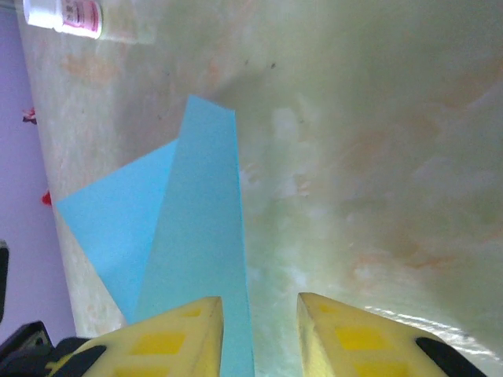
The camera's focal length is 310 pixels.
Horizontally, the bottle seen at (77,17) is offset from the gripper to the left.
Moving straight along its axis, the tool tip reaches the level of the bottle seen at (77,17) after 8 inches.
